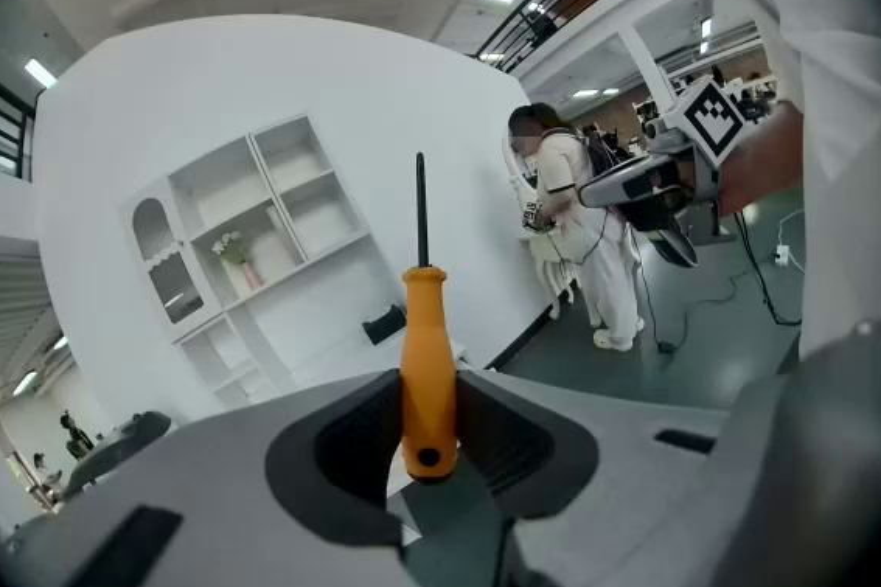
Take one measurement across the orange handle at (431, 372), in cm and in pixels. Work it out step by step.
True span: about 2.4 cm
Endpoints: (401, 373), (454, 372)
Span in pixels = sqrt((454 - 401)^2 + (373 - 372)^2) = 53 px
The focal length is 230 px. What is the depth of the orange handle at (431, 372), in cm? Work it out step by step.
Distance = focal length * true span / span in pixels = 230 * 2.4 / 53 = 10.4 cm
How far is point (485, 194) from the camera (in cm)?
163.4
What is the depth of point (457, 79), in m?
1.627
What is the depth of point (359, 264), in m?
1.225
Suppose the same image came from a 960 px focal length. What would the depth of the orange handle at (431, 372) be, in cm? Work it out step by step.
Distance = focal length * true span / span in pixels = 960 * 2.4 / 53 = 43.5 cm
